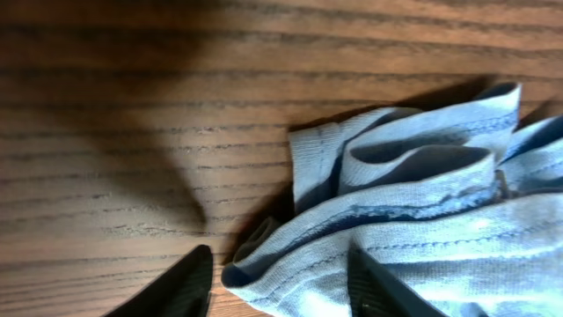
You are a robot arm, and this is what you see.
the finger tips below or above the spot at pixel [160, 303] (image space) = Above.
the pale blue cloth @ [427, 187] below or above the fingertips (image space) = Above.
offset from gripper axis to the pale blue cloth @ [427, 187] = 4.2 cm to the right, 2.9 cm up.
